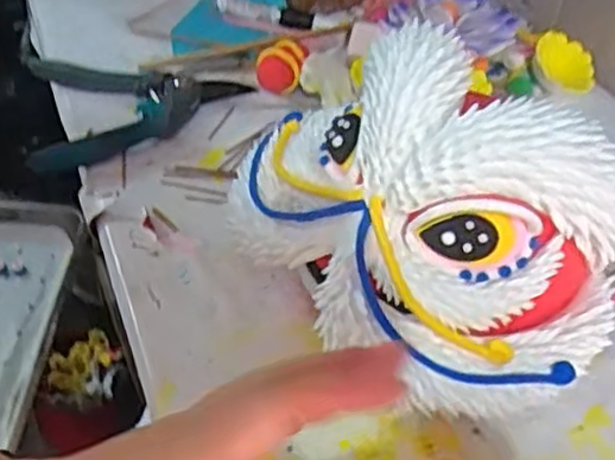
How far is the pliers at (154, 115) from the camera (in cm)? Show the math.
Edges: (29, 66), (254, 90)
Physical size across the line of sight: about 17.8 cm
Size in pixels = sqrt((254 - 29)^2 + (90 - 66)^2) = 226 px
Focal length: about 800 px
Depth = focal length * physical size / size in pixels = 800 * 17.8 / 226 = 63.0 cm
